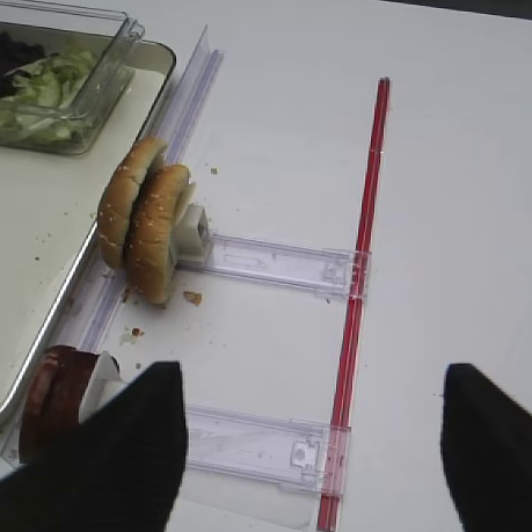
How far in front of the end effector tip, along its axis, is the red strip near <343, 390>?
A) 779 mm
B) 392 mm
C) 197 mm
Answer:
C
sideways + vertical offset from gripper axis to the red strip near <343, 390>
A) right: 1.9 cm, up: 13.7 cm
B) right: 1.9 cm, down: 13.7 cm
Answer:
B
